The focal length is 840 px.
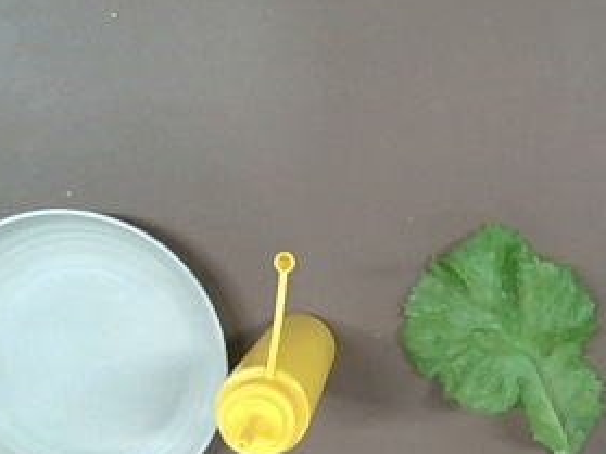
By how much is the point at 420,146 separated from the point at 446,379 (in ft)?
0.498

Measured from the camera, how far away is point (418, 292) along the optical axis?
541 mm

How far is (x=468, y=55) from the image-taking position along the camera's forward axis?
0.527 metres

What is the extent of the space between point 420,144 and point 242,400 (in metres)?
0.212

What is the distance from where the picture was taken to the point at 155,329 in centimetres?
56.4

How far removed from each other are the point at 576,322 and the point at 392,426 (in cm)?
14.2

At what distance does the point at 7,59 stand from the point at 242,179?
161 millimetres

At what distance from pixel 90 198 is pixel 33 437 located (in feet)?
0.537

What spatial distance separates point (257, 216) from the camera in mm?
554

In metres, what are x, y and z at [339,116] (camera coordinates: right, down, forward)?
(0.025, -0.069, 0.541)

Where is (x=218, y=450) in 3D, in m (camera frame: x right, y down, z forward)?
(-0.056, 0.152, 0.573)

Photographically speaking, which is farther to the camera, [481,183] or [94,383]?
[94,383]

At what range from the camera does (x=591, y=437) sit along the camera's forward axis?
540 millimetres

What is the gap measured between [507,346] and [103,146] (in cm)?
28.7

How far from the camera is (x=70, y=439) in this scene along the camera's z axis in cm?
57.8

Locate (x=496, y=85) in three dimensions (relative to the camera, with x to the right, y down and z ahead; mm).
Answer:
(122, -89, 526)

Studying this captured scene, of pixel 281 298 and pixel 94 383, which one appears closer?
pixel 281 298

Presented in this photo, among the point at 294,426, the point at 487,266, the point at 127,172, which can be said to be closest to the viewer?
the point at 294,426

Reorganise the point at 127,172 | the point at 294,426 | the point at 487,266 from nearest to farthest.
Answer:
the point at 294,426 < the point at 487,266 < the point at 127,172

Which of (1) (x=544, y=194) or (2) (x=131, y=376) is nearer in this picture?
(1) (x=544, y=194)

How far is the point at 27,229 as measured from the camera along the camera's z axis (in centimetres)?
55.6

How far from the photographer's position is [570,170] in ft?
1.723

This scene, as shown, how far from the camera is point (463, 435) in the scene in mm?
551
